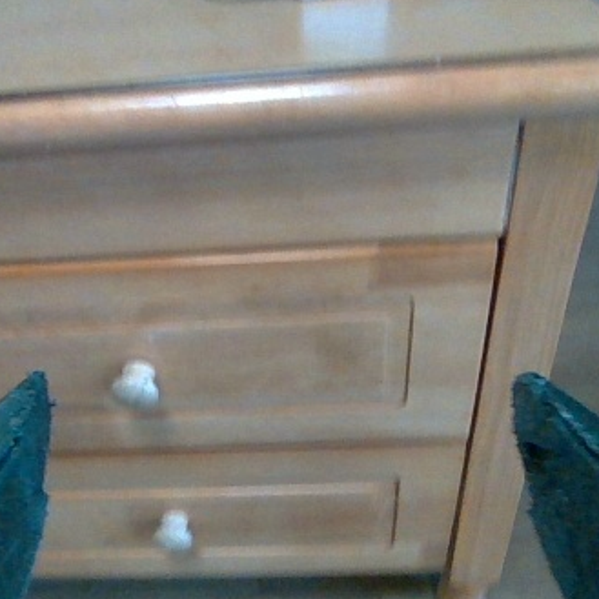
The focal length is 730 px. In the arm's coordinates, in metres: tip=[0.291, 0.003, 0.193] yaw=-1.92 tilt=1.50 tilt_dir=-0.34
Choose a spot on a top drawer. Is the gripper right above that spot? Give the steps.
Top drawer: pixel (264, 350)
Going straight down, the gripper lands at: (298, 583)
Gap right in the picture ≈ -0.010 m
Gap up in the picture ≈ 0.215 m
Picture right, in the arm's axes = (cos(yaw), sin(yaw)) = (cos(-1.92), sin(-1.92)) = (-0.342, -0.940)
Picture up, in the arm's axes = (-sin(yaw), cos(yaw)) = (0.940, -0.342)
Move = gap right · picture right + gap up · picture up = -0.010 · (-0.342, -0.940) + 0.215 · (0.940, -0.342) = (0.206, -0.064) m
New position = tip + move = (0.291, 0.003) + (0.206, -0.064) = (0.497, -0.061) m
Length of the move = √(0.206² + (-0.064)²) = 0.216 m
Lined up (within 0.02 m)? 0.216 ≥ 0.02, so no
